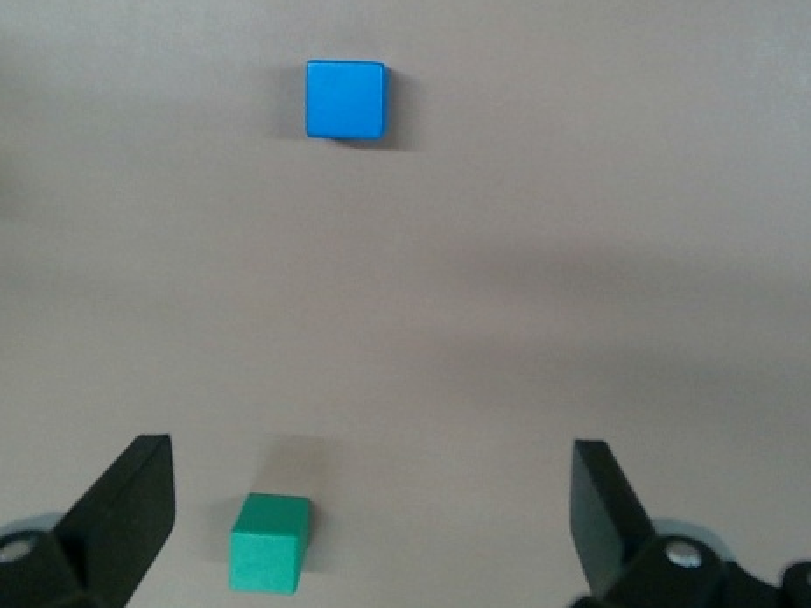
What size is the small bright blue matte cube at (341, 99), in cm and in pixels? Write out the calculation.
Physical size ≈ 5.0 cm
Edges: (307, 99), (386, 99)
Apparent size = 386 - 307 = 79 px
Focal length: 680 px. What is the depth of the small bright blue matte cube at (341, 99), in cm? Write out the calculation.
Depth = focal length × physical size / apparent size = 680 × 5.0 / 79 = 43.0 cm
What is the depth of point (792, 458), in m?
0.53
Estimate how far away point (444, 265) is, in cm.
50.4
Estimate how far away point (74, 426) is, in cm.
52.8
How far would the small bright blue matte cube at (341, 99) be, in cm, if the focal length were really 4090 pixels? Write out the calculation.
Depth = focal length × physical size / apparent size = 4090 × 5.0 / 79 = 258.9 cm
